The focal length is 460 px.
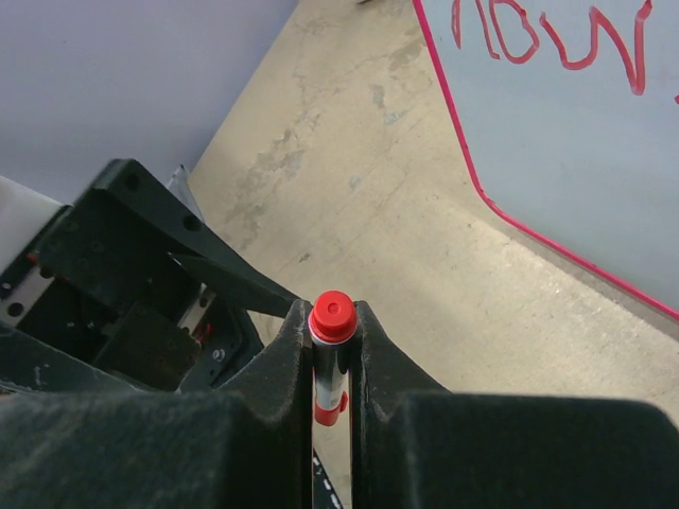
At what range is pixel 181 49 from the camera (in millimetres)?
642

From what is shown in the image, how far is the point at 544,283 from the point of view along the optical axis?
28.5 cm

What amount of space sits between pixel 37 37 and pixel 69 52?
0.117 ft

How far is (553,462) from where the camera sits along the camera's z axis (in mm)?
31

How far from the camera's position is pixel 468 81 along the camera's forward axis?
228mm

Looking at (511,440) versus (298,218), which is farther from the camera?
(298,218)

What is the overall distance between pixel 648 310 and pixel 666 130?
12.7 cm

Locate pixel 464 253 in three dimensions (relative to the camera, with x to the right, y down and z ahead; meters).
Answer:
(0.090, 0.000, 0.333)

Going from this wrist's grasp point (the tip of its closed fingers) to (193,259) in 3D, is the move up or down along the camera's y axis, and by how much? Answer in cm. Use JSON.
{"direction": "up", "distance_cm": 2.6}

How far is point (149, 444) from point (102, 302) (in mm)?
205

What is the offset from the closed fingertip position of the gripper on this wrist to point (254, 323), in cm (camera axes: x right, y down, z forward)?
(-8.7, 4.5, 33.3)

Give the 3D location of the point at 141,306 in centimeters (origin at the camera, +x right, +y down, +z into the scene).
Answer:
(-9.6, 2.5, 22.2)

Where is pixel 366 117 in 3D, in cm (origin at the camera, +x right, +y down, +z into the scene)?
(2.7, -13.7, 46.1)

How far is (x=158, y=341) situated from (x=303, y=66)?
17.92 inches

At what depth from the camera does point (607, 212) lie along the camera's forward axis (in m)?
0.208

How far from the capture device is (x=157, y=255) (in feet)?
0.747

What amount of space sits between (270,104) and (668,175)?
52.2 cm

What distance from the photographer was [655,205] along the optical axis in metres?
0.179

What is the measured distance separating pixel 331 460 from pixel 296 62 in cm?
47.9

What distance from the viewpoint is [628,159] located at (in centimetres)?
17.5

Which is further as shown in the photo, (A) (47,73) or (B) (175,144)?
(B) (175,144)

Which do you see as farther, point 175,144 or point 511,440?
point 175,144

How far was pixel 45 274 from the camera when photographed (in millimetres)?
201

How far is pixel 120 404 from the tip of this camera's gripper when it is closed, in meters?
0.116

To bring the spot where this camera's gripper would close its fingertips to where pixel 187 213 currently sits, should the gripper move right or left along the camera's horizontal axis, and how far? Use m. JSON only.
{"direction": "left", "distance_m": 0.072}

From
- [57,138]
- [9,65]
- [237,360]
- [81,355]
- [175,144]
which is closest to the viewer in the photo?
[81,355]

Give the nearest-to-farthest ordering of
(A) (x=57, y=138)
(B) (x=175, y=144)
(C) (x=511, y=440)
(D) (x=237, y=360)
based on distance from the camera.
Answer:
(C) (x=511, y=440) < (D) (x=237, y=360) < (A) (x=57, y=138) < (B) (x=175, y=144)
